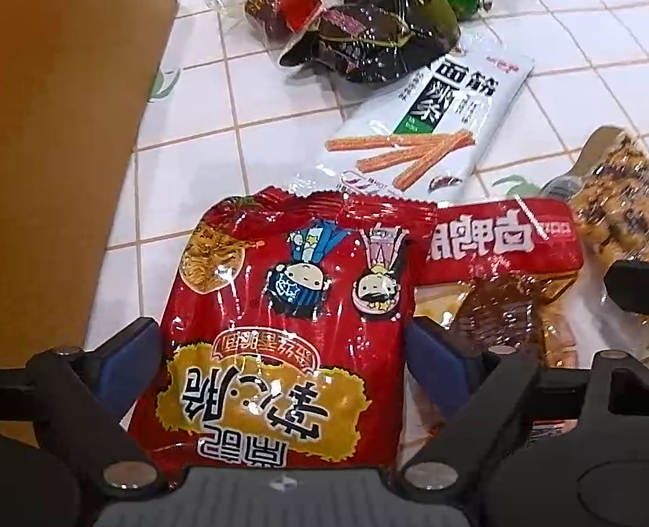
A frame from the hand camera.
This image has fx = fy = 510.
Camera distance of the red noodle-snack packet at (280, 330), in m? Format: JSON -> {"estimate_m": 0.15}
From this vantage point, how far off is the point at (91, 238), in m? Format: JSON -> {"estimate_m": 0.19}
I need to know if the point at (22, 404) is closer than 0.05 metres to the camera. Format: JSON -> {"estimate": false}
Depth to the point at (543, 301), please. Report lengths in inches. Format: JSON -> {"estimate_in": 7}
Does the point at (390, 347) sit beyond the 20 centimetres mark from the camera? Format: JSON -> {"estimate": false}
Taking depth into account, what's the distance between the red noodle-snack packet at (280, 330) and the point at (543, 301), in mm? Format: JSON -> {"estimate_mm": 91}
